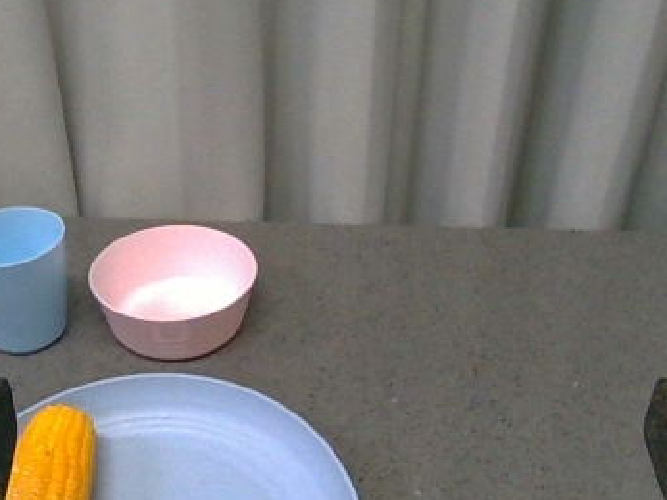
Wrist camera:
Q1. i need the depth for the point at (366, 404)
(in centimeters) Format: JSON
A1. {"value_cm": 49.8}

Q2. Q: distance between the point at (504, 343) and the point at (377, 481) in centimeters? Format: JSON
A2. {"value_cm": 16.2}

Q3. How far do you reckon the point at (366, 404) is from the point at (333, 85) in centimeters? Format: JSON
A3. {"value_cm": 27.4}

Q4. What is the depth separation between the point at (377, 481) and the point at (583, 160), the farther of the two in centimeters? Format: JSON
A4. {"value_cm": 23.9}

Q5. Judging by depth only, is the point at (608, 491) nearer to the viewer than the point at (642, 372)? Format: JSON
A5. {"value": true}

Q6. What distance is the point at (504, 343) from the camera at in centimeters? Format: JSON
A6. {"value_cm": 55.9}

Q7. How far away from the viewer does the point at (333, 85) sit in centimeters? Format: JSON
A7. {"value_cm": 63.6}

